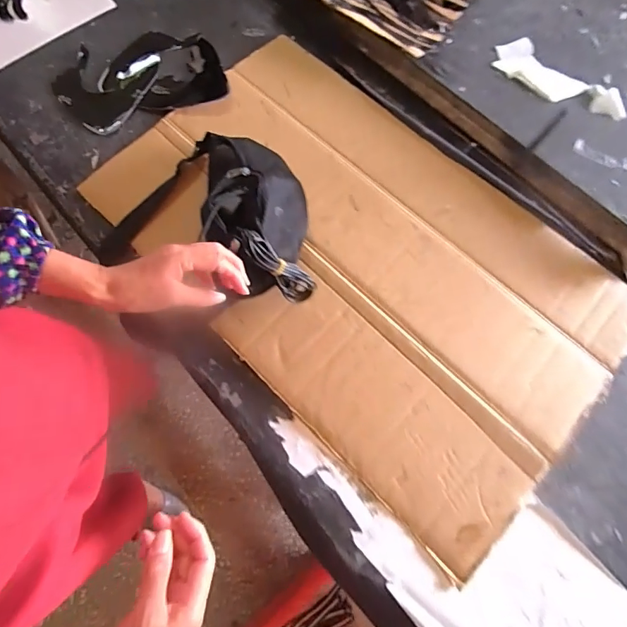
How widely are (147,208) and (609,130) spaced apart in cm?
85.6

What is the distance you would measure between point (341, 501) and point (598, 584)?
0.33m

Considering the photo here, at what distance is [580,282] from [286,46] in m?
0.66

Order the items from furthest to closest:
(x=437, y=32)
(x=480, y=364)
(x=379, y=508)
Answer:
(x=437, y=32), (x=480, y=364), (x=379, y=508)

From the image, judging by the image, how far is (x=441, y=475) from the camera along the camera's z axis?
0.62 meters

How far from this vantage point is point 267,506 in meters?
1.32

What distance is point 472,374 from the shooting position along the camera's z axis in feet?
2.19

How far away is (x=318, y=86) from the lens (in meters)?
0.81

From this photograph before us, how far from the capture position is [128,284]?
39.9cm

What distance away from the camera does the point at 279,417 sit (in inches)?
24.27

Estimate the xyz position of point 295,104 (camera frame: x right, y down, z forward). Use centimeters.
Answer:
(-3.8, -41.3, 82.0)

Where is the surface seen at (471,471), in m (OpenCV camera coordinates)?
(0.198, 0.197, 0.620)

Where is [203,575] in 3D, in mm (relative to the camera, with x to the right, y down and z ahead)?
(-99, 224, 407)

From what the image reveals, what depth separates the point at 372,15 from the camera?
803 millimetres

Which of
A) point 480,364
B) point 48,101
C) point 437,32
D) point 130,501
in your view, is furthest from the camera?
point 130,501

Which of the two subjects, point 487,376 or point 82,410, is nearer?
point 82,410

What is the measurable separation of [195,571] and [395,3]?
102.1cm

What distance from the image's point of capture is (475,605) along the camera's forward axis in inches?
23.23

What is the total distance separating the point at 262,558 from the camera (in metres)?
1.29

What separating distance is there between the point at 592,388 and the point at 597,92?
22.89 inches

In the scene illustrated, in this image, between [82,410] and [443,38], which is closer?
[82,410]

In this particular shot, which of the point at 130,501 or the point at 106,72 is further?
the point at 130,501

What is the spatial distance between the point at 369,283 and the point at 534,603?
0.44 meters
